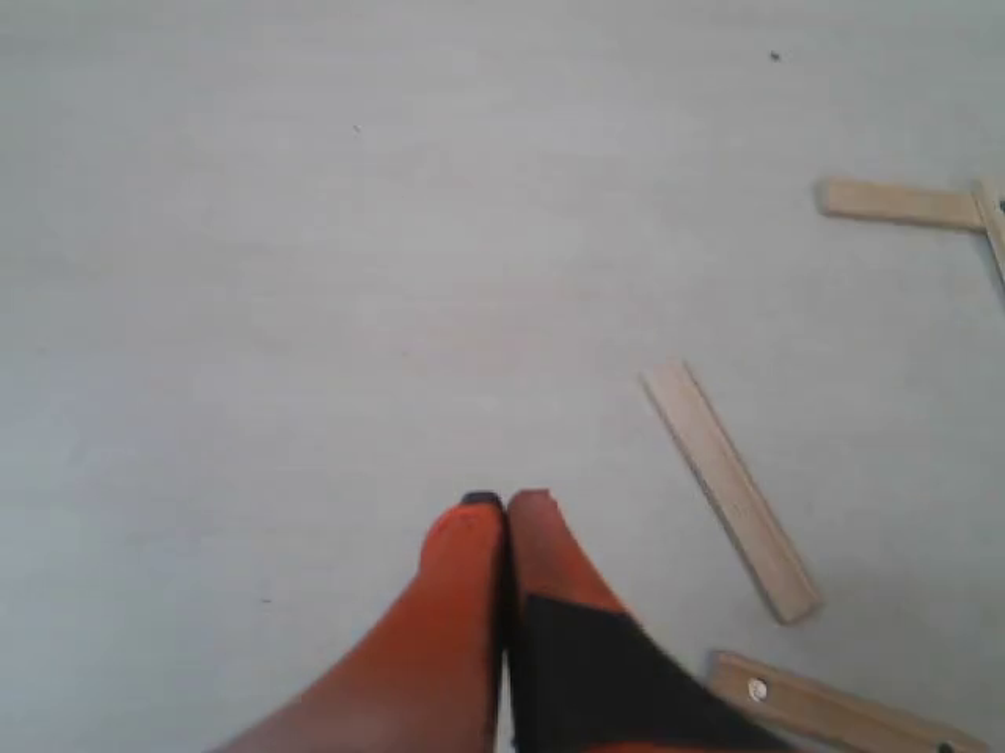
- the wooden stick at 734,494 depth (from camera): 31 centimetres
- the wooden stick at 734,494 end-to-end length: 11 centimetres
